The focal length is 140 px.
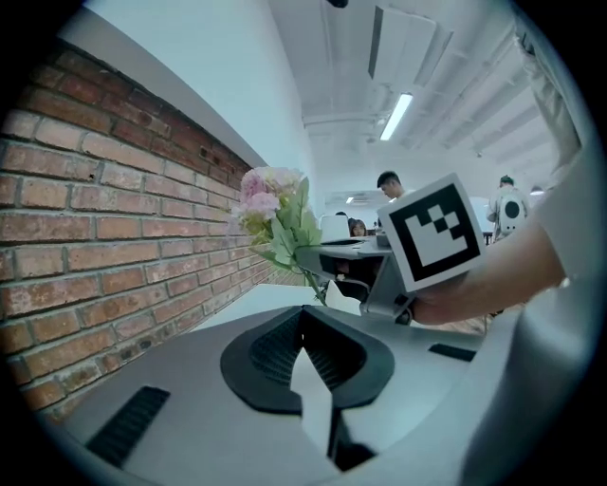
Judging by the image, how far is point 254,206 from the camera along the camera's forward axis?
0.520ft

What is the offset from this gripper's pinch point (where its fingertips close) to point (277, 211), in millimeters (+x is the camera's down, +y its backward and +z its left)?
(-89, -70, 38)

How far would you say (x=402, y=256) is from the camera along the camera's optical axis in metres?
0.08

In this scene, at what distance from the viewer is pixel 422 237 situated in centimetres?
7.6

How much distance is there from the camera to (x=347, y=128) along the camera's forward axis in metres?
2.29

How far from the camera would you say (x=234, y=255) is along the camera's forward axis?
0.63 m

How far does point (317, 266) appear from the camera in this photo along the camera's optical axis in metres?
0.16

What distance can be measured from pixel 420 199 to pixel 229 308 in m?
0.68

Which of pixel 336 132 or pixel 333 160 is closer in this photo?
pixel 336 132

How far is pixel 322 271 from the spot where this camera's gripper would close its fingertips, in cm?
4.8

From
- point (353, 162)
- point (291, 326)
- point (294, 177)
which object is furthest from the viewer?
point (353, 162)

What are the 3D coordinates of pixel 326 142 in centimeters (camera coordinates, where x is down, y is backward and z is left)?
(-215.7, -283.5, -57.5)

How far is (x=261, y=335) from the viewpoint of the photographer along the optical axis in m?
0.07

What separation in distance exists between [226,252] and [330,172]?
3407mm

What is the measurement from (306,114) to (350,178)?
197.7 centimetres

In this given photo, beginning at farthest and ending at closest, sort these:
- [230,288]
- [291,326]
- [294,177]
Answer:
[230,288], [294,177], [291,326]

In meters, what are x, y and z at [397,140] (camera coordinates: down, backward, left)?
(-2.437, -2.739, -2.407)

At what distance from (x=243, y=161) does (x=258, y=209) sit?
0.70 meters

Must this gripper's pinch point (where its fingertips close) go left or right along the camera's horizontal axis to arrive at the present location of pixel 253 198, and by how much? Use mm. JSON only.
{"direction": "left", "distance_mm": 64}

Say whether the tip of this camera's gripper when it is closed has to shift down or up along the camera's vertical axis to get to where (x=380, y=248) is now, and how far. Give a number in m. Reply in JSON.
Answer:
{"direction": "up", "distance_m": 0.046}

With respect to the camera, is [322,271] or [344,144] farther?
[344,144]

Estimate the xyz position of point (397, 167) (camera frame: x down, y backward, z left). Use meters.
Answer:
(-1.844, -3.058, -2.501)

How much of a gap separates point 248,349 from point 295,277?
1.81 metres

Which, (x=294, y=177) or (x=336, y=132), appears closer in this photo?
(x=294, y=177)

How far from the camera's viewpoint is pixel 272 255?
0.19 m

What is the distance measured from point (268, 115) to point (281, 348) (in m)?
0.99

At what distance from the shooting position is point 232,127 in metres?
0.39
